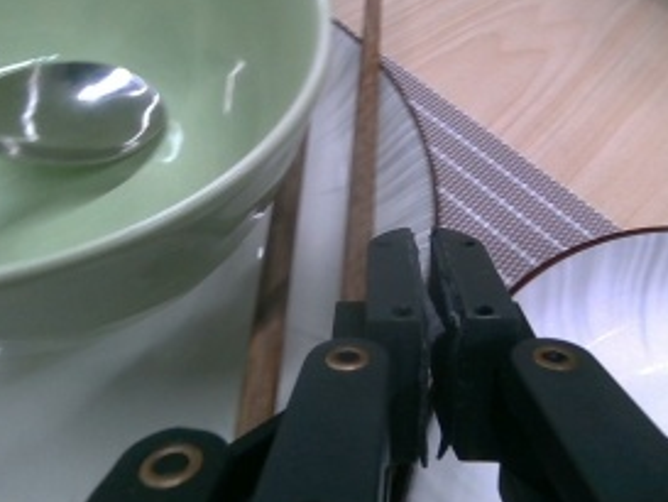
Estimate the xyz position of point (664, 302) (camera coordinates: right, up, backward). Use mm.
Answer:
(88, -14, -135)

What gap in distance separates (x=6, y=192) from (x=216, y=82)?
0.203 feet

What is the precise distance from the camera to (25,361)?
5.22 inches

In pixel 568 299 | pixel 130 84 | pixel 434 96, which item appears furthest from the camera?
pixel 434 96

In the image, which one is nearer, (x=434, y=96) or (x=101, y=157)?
(x=101, y=157)

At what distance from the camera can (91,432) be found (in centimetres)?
12.6

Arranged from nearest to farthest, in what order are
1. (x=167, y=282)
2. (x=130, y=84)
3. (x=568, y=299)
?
(x=167, y=282), (x=568, y=299), (x=130, y=84)

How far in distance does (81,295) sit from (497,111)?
0.572ft

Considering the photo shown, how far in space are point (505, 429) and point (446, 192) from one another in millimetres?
117

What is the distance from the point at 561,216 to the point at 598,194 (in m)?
0.022

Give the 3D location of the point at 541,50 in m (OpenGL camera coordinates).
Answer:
(0.095, 0.092, -0.233)

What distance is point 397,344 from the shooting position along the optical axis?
0.075m

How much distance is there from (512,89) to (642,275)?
111 mm

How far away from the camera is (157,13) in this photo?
147 millimetres

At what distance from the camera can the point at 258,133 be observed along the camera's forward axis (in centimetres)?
13.4

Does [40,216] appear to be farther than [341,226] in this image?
No

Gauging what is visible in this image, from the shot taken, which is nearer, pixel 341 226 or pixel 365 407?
pixel 365 407

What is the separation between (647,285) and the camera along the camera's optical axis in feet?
0.436

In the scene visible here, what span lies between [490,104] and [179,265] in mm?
159

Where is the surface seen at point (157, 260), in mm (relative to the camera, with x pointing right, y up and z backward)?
(-27, -1, -83)

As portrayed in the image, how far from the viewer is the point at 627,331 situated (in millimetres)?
135

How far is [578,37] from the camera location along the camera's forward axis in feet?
0.797

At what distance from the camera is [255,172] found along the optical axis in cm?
8.2
